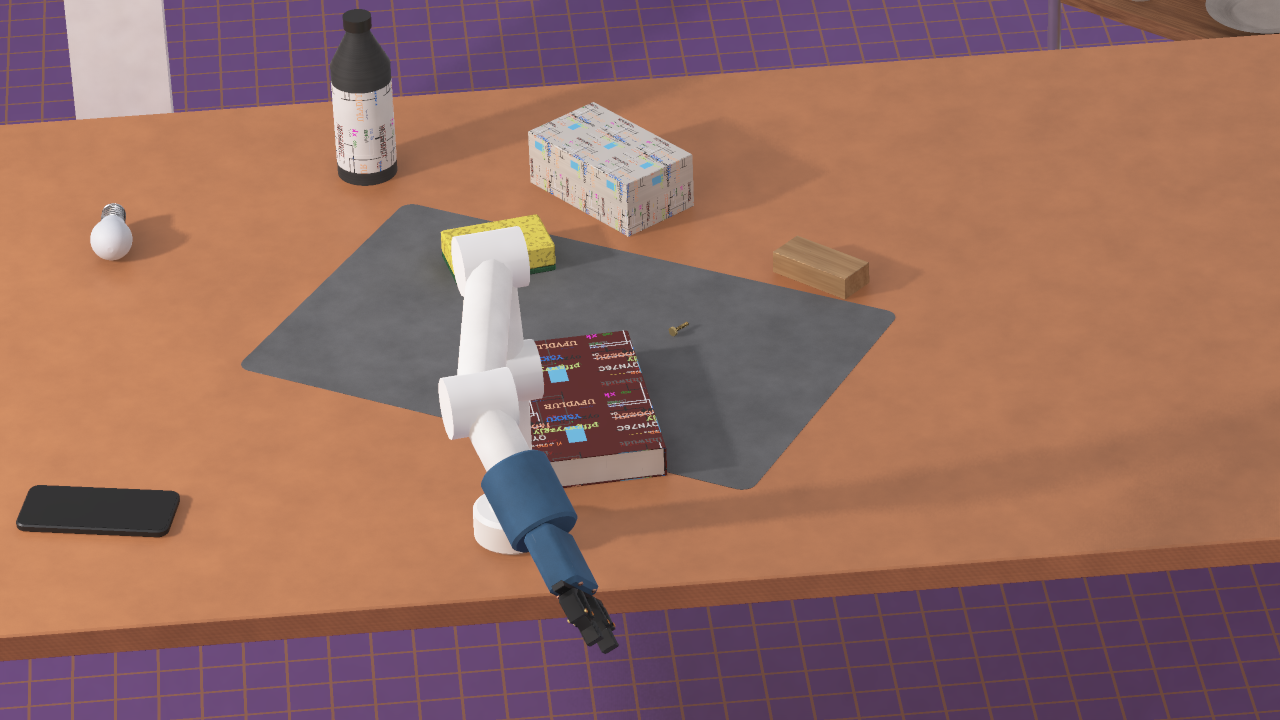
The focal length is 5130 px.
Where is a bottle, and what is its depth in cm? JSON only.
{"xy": [363, 105], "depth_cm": 537.6}
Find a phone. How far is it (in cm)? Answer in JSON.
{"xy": [98, 511], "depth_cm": 489.9}
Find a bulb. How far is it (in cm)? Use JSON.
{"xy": [111, 233], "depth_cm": 528.6}
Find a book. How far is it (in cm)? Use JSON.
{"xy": [596, 412], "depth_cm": 497.4}
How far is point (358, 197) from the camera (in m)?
5.407
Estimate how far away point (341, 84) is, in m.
5.370
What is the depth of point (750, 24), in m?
7.387
